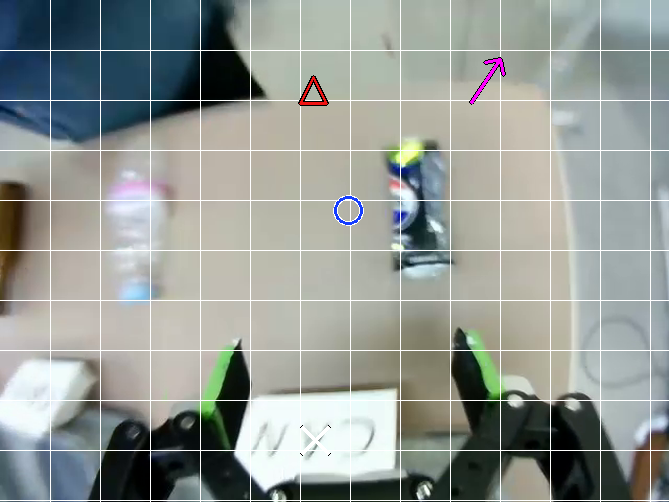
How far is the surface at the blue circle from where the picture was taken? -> about 34.8cm
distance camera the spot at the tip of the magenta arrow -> about 117.4cm
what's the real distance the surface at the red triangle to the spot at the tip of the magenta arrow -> about 70.1cm
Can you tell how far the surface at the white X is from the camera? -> about 27.0cm
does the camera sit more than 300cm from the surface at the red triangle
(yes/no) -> no
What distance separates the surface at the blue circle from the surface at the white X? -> about 20.1cm
